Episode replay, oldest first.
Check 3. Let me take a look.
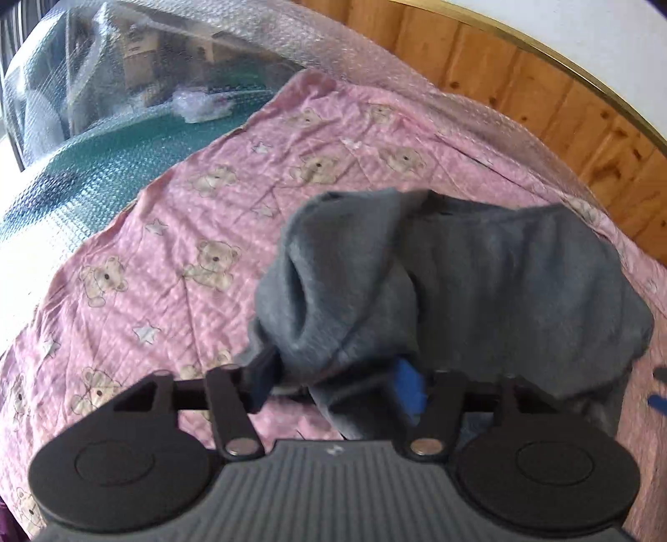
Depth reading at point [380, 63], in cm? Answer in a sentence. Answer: Point [380, 63] appears at a camera distance of 34.5cm.
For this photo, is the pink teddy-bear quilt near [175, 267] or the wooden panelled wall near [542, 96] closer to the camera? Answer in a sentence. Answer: Checking the pink teddy-bear quilt near [175, 267] against the wooden panelled wall near [542, 96], the one with less depth is the pink teddy-bear quilt.
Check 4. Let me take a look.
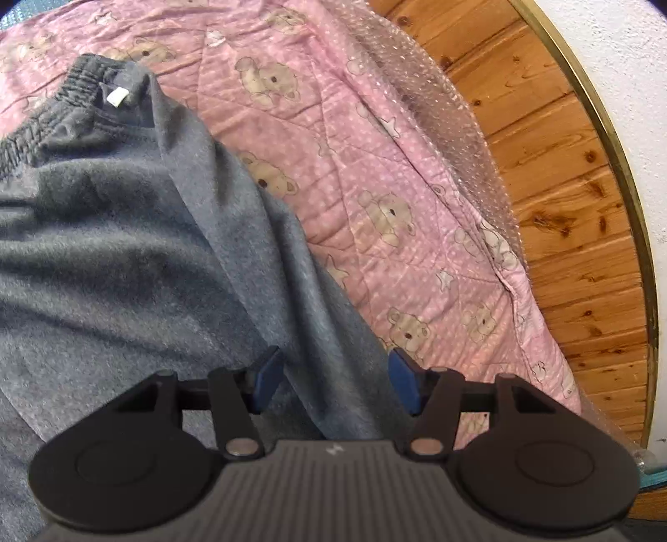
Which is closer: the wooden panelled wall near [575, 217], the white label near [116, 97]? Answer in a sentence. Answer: Comparing the wooden panelled wall near [575, 217] with the white label near [116, 97], the nearer to the camera is the white label.
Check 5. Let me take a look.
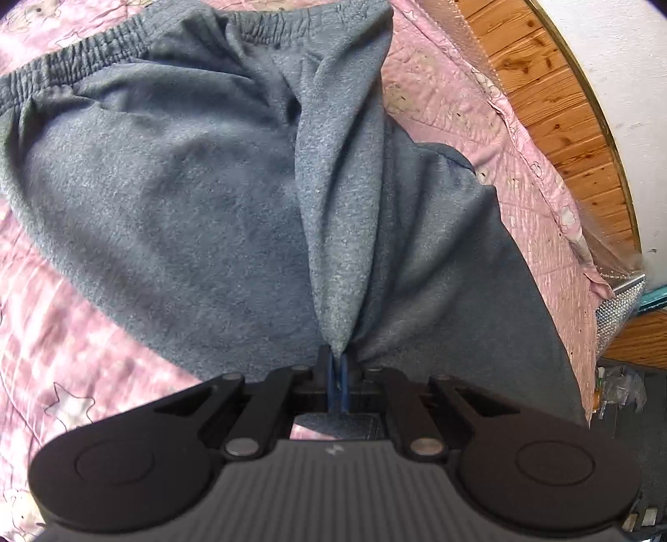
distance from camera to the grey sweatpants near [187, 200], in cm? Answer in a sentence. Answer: By my estimate, the grey sweatpants near [187, 200] are 12.9cm from the camera.
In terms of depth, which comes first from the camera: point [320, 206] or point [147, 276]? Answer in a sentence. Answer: Of point [320, 206] and point [147, 276], the camera is closer to point [147, 276].
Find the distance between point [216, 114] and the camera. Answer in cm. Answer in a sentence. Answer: From the lens, point [216, 114] is about 14.9cm away.
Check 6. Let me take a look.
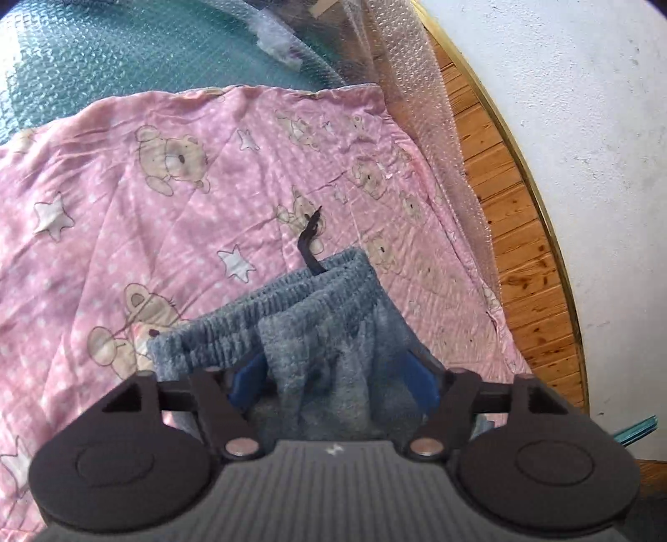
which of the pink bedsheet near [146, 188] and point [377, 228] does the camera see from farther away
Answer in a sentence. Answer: For the pink bedsheet near [146, 188] versus point [377, 228], the deeper object is point [377, 228].
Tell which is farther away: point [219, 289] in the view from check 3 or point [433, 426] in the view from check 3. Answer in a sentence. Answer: Ranking point [219, 289] in the view from check 3 and point [433, 426] in the view from check 3 by depth, the farther comes out as point [219, 289] in the view from check 3.
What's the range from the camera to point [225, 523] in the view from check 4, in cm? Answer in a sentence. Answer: Point [225, 523] in the view from check 4 lies at roughly 3.7cm from the camera.
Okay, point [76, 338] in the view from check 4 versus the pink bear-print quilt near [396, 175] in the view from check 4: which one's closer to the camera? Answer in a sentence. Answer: Between point [76, 338] in the view from check 4 and the pink bear-print quilt near [396, 175] in the view from check 4, the lens is nearest to point [76, 338] in the view from check 4.
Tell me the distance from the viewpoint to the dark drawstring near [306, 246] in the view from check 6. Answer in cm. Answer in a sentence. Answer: Looking through the camera, the dark drawstring near [306, 246] in the view from check 6 is about 27.1cm away.
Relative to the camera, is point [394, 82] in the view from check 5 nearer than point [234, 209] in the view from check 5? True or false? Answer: false
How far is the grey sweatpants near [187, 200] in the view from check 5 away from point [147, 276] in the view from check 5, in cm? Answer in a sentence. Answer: The distance of the grey sweatpants near [187, 200] in the view from check 5 from point [147, 276] in the view from check 5 is about 4.0cm.
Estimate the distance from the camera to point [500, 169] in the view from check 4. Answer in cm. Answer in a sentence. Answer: Along the camera's viewing axis, point [500, 169] in the view from check 4 is 32.7cm out.
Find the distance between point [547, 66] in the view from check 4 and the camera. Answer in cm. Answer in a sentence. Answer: Point [547, 66] in the view from check 4 is at a depth of 20.7cm.
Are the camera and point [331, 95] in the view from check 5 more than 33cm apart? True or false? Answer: false
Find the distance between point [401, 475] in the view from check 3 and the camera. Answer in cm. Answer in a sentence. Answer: The camera's distance to point [401, 475] in the view from check 3 comes out to 5.1cm.
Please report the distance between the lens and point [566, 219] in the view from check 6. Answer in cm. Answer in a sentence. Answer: The camera is separated from point [566, 219] in the view from check 6 by 55.4cm.
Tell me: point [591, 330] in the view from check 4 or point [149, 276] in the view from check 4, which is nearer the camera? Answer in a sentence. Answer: Of point [149, 276] in the view from check 4 and point [591, 330] in the view from check 4, the one nearer the lens is point [149, 276] in the view from check 4.
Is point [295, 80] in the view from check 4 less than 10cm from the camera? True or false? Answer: false
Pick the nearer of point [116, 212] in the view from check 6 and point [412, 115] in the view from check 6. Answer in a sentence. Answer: Of point [116, 212] in the view from check 6 and point [412, 115] in the view from check 6, the camera is closer to point [116, 212] in the view from check 6.
